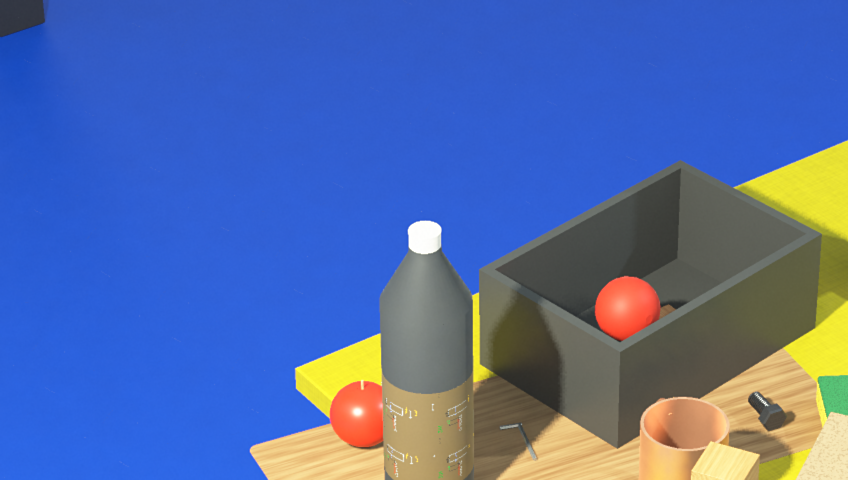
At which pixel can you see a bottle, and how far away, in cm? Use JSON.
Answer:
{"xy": [427, 365], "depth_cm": 278.2}

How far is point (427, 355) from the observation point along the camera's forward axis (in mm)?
2776

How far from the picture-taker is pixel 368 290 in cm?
443.8

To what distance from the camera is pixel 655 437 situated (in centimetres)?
288.6

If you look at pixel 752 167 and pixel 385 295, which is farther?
pixel 752 167

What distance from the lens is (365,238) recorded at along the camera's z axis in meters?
4.555

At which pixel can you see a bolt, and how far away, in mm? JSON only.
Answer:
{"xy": [767, 411], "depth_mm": 2986}

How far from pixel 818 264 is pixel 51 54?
7.305 ft

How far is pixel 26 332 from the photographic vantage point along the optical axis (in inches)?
171.73

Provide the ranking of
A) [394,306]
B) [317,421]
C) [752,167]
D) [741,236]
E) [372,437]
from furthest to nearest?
[752,167]
[317,421]
[741,236]
[372,437]
[394,306]

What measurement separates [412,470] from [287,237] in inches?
68.18

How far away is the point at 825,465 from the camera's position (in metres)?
2.799

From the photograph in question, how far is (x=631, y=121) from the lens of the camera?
15.840 ft

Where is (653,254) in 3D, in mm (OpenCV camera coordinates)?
(248, 16, 3219)

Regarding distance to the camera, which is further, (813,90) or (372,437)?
(813,90)

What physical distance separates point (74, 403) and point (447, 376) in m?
1.516

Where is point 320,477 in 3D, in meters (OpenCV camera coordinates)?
(-0.103, 0.235, 2.947)

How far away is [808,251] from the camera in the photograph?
3075 mm

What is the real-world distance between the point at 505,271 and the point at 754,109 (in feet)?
6.161
